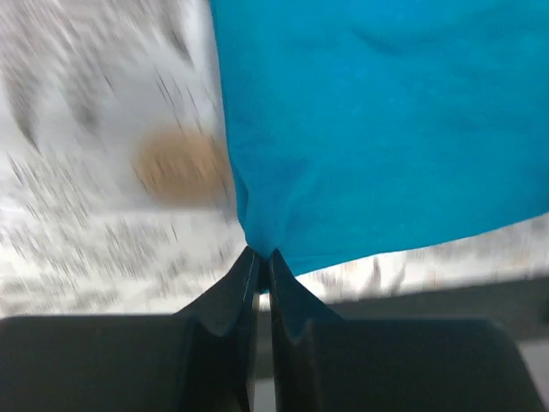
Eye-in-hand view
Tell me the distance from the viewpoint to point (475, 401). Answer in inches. The depth is 1 in.
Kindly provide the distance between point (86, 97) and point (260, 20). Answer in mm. I'd say 65 mm.
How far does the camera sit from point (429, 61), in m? The camera is 0.13 m from point (429, 61).
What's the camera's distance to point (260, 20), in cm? Approximately 11 cm.
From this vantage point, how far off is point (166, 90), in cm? Roughly 12 cm from the viewpoint.
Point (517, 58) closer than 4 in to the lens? no
